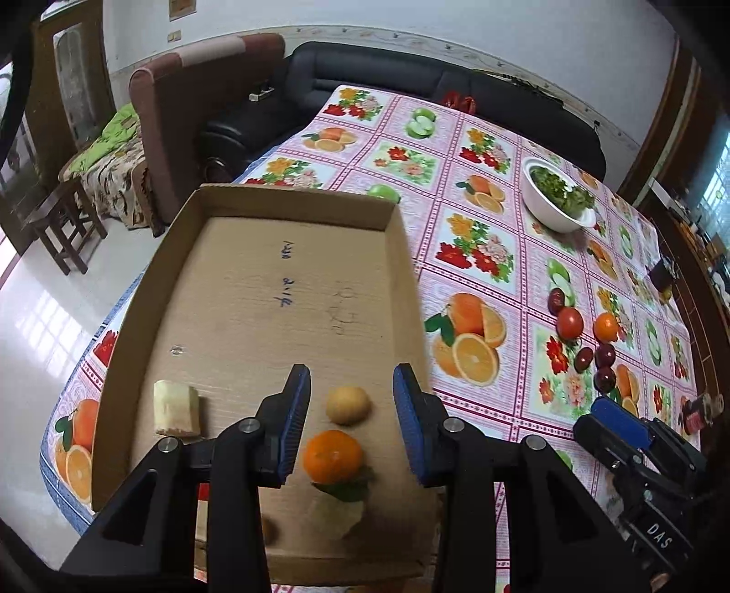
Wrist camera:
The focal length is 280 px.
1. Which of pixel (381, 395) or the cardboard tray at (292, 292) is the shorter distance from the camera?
It's pixel (381, 395).
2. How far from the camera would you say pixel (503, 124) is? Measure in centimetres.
It's about 102.1 centimetres away.
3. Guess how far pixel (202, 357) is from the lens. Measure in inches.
Its depth is about 7.1 inches.
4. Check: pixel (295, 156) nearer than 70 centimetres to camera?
yes
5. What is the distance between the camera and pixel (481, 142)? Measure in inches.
That's 15.7 inches.
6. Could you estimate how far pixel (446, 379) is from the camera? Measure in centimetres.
About 20.2 centimetres from the camera.
